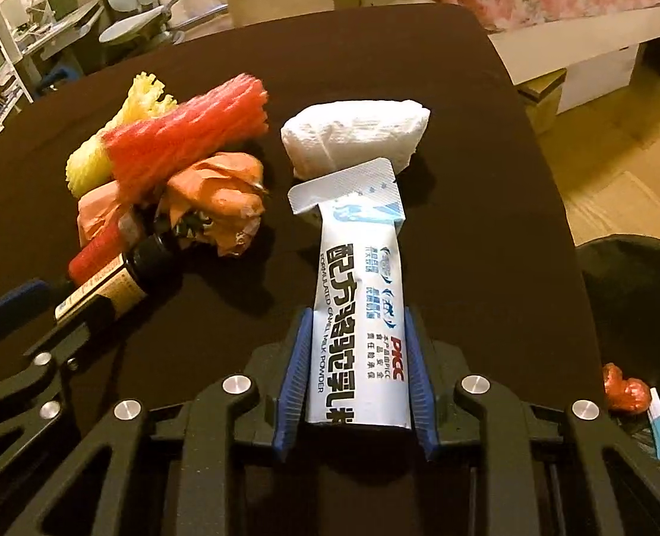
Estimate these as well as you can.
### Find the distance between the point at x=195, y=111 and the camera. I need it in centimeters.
About 15.6 centimeters from the camera.

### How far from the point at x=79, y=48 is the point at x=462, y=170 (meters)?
They're about 2.843 meters apart.

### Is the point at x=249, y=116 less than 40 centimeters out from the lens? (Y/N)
Y.

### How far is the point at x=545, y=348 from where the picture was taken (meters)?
That's 0.110 meters.

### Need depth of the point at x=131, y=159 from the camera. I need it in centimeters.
Maybe 14.5 centimeters.

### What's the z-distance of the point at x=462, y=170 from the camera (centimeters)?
Around 16.1 centimeters.

